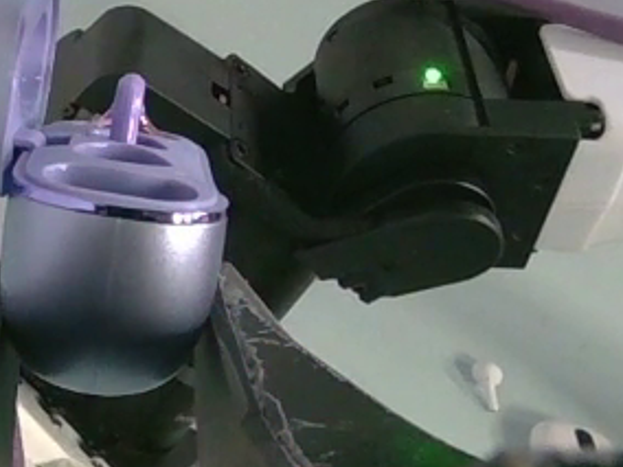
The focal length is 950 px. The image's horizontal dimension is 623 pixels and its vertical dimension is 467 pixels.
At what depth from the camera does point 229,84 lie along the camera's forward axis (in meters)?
0.299

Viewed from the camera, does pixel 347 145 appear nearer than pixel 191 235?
No

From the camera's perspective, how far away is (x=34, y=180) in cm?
10.5

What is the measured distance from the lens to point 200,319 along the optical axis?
11.5 centimetres

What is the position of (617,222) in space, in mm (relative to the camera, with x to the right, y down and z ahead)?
(89, -4, 307)

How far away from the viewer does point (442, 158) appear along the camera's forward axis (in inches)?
10.91

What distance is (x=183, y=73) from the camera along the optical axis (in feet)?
0.920

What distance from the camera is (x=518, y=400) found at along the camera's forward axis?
24.94 inches

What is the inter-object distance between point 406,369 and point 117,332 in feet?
1.652

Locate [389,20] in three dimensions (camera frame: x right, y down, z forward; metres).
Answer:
(0.023, -0.068, 0.307)

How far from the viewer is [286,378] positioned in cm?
9.6

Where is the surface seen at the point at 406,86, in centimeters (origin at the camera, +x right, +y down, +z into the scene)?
(2.7, -4.4, 28.6)

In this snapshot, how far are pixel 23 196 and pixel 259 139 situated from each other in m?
0.193

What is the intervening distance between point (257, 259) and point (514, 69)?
9.9 centimetres

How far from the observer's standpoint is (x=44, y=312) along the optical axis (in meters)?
0.107

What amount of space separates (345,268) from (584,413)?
1.319ft

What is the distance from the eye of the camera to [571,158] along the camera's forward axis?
28.1 centimetres

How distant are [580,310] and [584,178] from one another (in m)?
0.449
